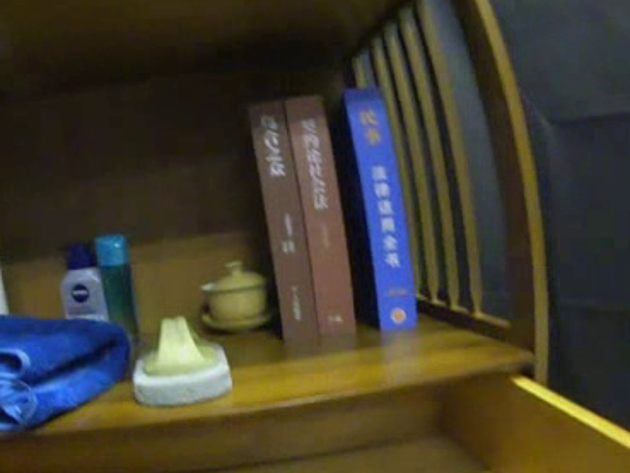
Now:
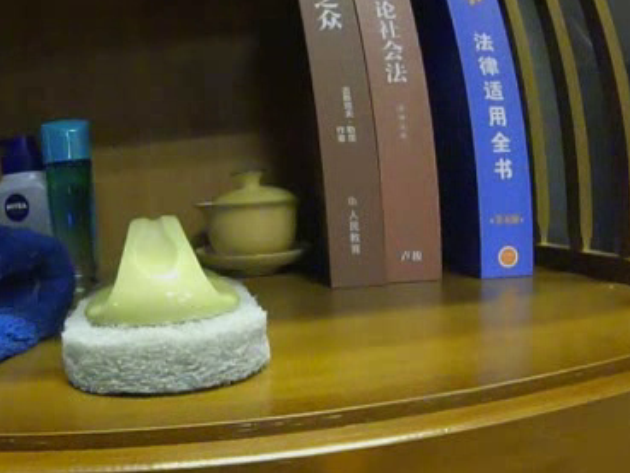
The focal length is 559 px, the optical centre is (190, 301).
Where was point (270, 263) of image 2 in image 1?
[250, 325]
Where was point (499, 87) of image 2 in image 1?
[388, 204]
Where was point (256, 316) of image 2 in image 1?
[225, 368]
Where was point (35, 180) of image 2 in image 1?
[91, 274]
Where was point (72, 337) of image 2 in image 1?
[138, 381]
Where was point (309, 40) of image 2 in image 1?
[263, 182]
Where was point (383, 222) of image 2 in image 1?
[315, 300]
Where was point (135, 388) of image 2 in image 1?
[169, 403]
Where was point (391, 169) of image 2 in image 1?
[318, 265]
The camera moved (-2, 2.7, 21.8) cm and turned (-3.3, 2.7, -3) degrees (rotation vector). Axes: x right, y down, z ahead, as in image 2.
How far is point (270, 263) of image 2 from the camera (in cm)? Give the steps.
In image 1: (250, 325)
Lens distortion: small
Without the rotation = (250, 325) rotated by (3.3, -2.7, 3) degrees = (223, 295)
Parallax in x = 223 - 270 = -47 px
Pixels from centre = 223 - 190 = 33 px
Depth = (focal length * move right - pixels from centre * move ahead) / parallax = (559 * (-2) - 33 * 21.8) / (-47) = (-1118 - 719.4) / (-47) = -1837.4 / (-47) = 39.1 cm
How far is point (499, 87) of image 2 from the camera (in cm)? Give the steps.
In image 1: (388, 204)
Lens distortion: too large to triangulate
Estimated depth: about 28.3 cm
